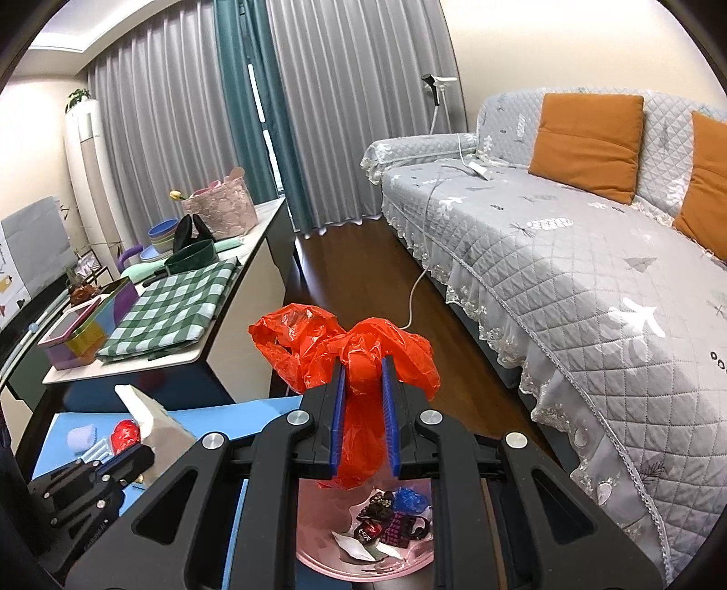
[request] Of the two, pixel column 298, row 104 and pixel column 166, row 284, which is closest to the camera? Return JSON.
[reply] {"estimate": "pixel column 166, row 284"}
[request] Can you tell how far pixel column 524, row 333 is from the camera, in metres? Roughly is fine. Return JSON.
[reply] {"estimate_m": 0.45}
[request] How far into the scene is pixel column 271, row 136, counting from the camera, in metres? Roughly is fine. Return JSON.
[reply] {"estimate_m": 1.71}
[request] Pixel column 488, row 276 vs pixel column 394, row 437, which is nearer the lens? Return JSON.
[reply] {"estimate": "pixel column 394, row 437"}
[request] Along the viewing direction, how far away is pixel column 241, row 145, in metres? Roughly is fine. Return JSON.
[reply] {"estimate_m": 1.67}
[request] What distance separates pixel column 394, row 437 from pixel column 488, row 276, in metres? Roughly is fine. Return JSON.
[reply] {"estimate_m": 0.55}
